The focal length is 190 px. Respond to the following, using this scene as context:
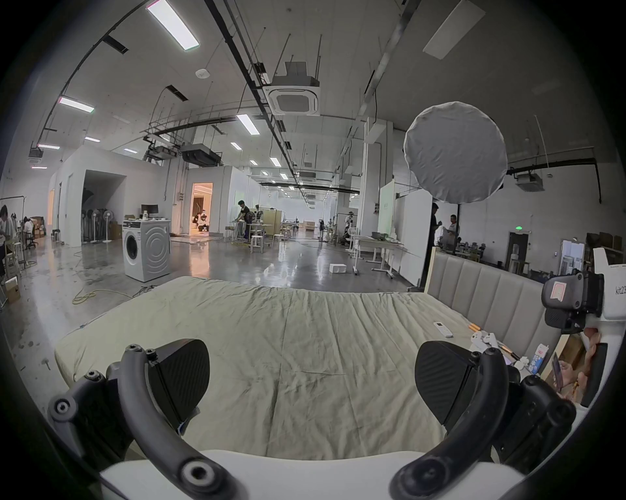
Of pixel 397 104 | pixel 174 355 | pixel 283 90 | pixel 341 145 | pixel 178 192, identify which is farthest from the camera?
pixel 341 145

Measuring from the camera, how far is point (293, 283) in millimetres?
2913

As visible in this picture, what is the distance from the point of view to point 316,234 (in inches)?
304.21

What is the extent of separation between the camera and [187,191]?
6.571m

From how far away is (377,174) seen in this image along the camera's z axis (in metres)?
6.000

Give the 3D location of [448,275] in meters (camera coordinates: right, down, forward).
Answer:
(0.955, 0.175, 1.084)

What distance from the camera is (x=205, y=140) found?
6044 millimetres

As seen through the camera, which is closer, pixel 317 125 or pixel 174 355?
pixel 174 355

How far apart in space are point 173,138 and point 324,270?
25.110ft

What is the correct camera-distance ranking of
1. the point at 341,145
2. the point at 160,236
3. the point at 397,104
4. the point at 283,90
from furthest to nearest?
1. the point at 341,145
2. the point at 397,104
3. the point at 283,90
4. the point at 160,236

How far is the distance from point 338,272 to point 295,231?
4321 mm

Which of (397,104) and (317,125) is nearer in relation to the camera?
(397,104)

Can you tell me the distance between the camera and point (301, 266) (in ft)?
13.352

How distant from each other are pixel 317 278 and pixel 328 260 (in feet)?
5.403

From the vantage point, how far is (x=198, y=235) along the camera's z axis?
664.6cm

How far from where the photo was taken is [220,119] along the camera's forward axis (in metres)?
3.990

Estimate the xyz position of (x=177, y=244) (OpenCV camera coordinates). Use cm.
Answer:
(-429.4, -19.7, 489.6)

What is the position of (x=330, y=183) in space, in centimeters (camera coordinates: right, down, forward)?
(81.6, -314.5, 822.2)

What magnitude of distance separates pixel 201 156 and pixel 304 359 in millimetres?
7694

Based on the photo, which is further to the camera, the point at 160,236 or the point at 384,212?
the point at 384,212

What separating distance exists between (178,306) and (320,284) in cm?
234.9

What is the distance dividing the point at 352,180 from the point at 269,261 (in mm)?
5783

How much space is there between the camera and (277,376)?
1.570 ft
